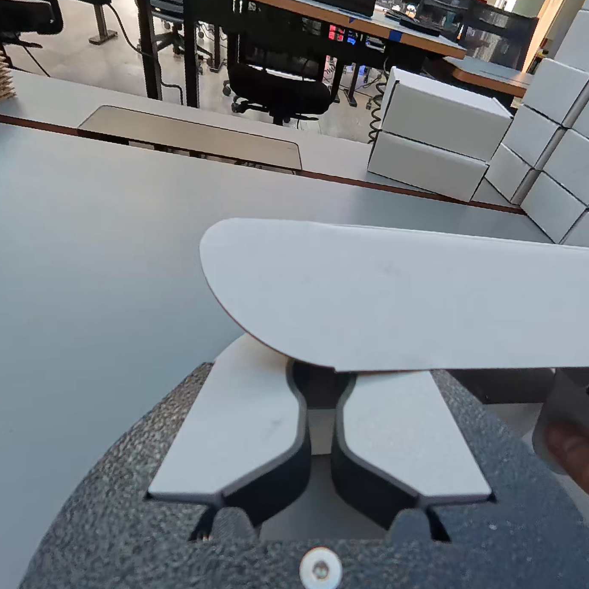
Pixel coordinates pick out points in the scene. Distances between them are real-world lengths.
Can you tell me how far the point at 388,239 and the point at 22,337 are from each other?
0.695ft

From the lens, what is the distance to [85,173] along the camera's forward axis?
0.361 meters

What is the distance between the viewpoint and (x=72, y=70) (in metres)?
2.924

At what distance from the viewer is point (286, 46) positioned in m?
1.545

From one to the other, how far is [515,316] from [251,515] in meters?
0.089

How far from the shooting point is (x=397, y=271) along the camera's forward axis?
0.327ft

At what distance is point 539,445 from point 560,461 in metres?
0.020

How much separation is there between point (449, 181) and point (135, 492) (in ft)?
1.708

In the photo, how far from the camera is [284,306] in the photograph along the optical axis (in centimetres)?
9.1

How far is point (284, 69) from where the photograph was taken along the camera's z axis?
7.087ft

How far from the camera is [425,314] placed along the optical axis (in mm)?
93

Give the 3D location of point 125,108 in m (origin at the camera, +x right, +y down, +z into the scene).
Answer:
(-0.216, -0.237, 0.512)

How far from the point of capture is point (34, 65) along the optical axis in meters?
2.837

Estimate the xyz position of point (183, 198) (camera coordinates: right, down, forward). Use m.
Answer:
(-0.104, -0.087, 0.358)

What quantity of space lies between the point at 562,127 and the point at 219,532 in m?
0.593

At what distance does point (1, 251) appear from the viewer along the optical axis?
26.0 centimetres

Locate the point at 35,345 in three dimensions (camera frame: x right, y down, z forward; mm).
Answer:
(-143, 32, 205)
